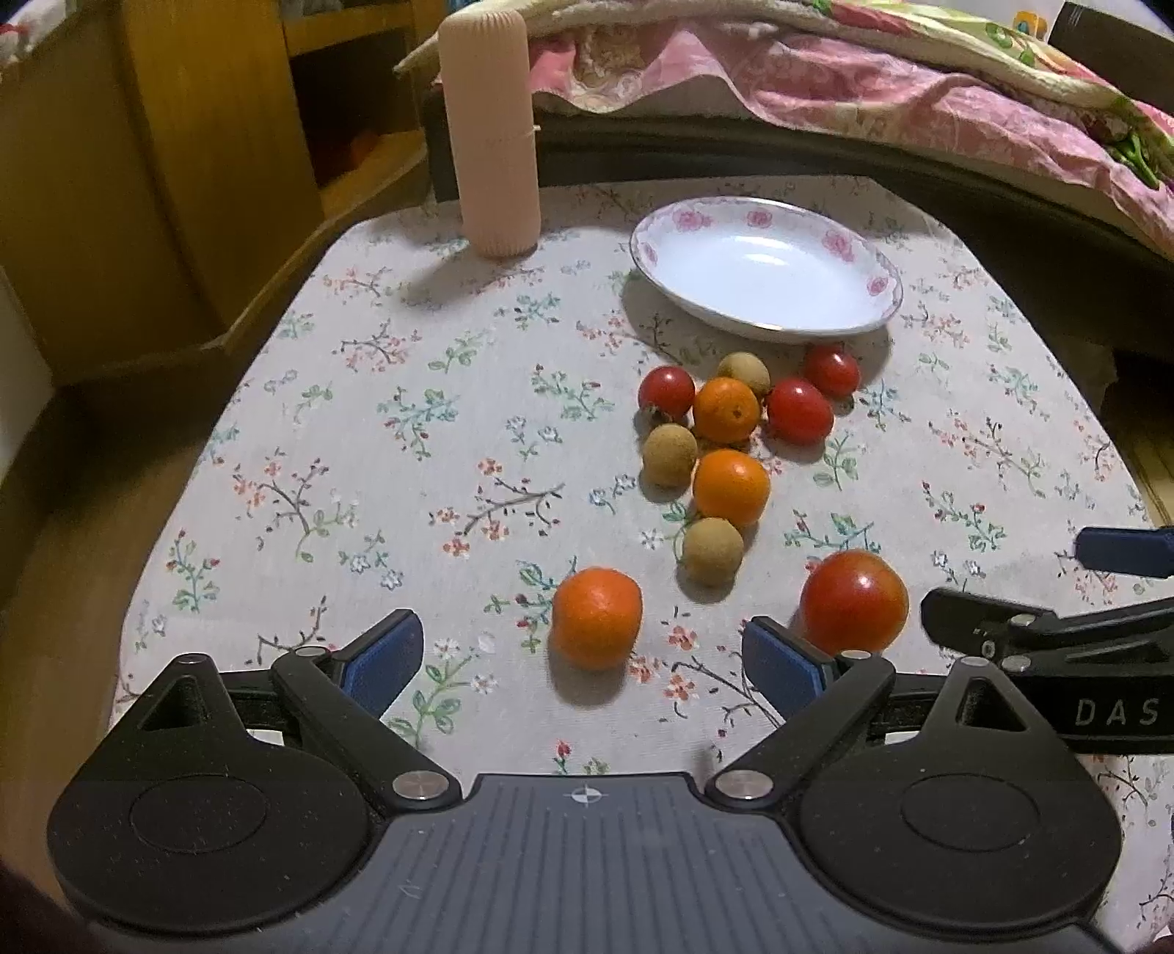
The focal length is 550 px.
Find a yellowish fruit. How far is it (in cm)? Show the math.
Position in the image: (670, 448)
Edge pixels: (669, 423), (669, 486)
Apparent size = 486 - 423 = 63 px
Physical size: about 2.8 cm
Distance from the camera = focal length * physical size / apparent size = 550 * 2.8 / 63 = 24.4 cm
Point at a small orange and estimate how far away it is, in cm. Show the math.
Position in the image: (596, 610)
Edge pixels: (591, 670), (601, 567)
Apparent size = sqrt((601 - 591)^2 + (670 - 567)^2) = 103 px
Physical size: about 3.5 cm
Distance from the camera = focal length * physical size / apparent size = 550 * 3.5 / 103 = 18.7 cm
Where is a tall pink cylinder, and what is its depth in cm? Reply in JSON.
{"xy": [483, 48], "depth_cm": 24.8}
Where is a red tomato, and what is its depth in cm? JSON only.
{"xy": [853, 604], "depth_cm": 17.2}
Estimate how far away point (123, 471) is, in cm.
57.6
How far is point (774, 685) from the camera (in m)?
0.115
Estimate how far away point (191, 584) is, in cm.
20.9
